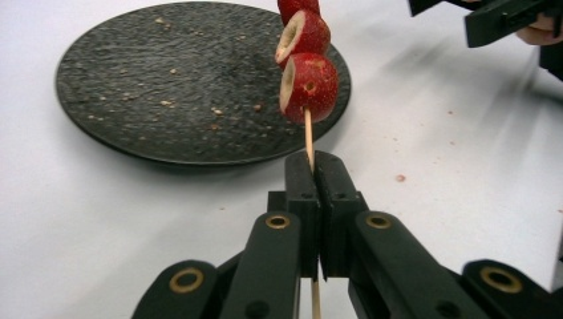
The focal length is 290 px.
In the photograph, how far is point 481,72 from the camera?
301 millimetres

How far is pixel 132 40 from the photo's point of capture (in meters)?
0.23

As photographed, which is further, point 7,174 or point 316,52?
point 7,174

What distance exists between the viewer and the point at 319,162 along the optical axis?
0.10 meters

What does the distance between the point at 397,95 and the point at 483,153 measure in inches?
3.28

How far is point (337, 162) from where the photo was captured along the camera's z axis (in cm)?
9.8

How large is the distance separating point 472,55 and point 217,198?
0.33 metres

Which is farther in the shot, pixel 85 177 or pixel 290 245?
pixel 85 177

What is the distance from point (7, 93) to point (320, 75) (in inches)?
9.06

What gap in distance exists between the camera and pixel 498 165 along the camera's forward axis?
0.697 ft

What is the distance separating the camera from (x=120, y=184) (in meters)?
0.17

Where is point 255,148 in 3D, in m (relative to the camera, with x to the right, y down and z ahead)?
(-0.015, -0.007, 0.171)

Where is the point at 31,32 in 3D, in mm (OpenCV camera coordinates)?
(-222, -113, 254)

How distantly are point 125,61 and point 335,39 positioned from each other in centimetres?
21.0

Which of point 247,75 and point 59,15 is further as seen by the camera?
point 59,15

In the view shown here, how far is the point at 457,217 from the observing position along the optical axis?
178mm

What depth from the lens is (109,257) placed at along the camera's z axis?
14.0cm
